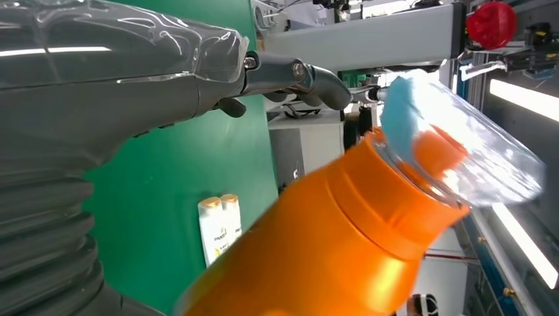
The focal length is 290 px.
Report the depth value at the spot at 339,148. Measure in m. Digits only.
1.86

